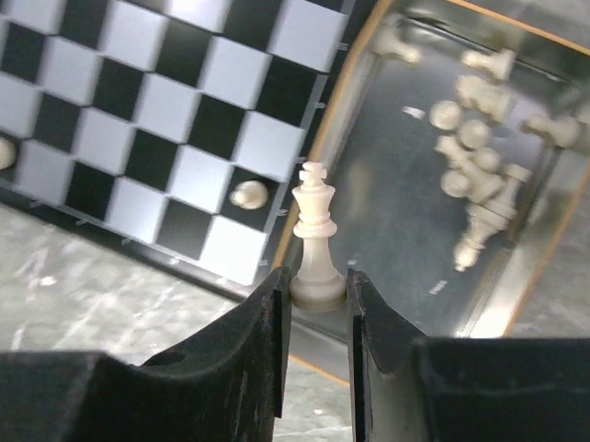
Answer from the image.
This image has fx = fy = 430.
1. What's the z-distance of point (388, 91) from the camera, in centimetres? Format: JSON
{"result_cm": 24.2}
2. How far into the scene is point (586, 233), counting from the camera, in centimetres? Format: JSON
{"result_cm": 22.9}
3. Along the viewing direction, how far away is point (40, 102), in centimetres? Format: JSON
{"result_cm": 27.3}
4. Verify: point (233, 334) has smaller depth from the camera than point (325, 108). Format: JSON
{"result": true}
